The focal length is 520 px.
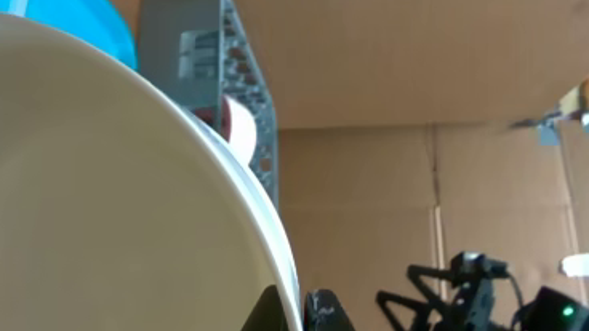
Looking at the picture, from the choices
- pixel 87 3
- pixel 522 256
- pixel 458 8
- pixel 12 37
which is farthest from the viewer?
pixel 522 256

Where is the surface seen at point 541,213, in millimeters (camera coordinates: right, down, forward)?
(566, 109, 1192)

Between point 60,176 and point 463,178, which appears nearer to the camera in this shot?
point 60,176

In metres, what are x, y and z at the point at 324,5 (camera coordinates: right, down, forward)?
(0.042, -0.230, 0.733)

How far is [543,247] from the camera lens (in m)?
1.173

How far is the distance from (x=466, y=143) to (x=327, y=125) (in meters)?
0.338

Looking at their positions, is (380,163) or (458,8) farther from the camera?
(380,163)

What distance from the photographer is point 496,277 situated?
63.2 cm

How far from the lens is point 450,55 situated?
2.888ft

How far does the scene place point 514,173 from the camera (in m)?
1.219

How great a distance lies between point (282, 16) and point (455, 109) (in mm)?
535

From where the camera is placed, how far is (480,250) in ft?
3.893

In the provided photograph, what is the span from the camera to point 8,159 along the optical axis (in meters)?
0.129

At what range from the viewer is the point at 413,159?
124.8cm

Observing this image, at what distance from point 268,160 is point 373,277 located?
37.2 cm

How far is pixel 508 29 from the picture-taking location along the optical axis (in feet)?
2.599

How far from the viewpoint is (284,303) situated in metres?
0.080

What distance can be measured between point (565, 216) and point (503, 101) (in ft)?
1.055

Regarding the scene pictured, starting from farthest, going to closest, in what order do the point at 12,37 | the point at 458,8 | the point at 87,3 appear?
the point at 458,8
the point at 87,3
the point at 12,37

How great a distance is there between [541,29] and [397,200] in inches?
21.52

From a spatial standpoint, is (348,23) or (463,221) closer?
(348,23)

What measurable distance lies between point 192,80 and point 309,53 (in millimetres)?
328

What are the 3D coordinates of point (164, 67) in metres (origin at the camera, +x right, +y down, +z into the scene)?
(-0.153, -0.115, 0.606)
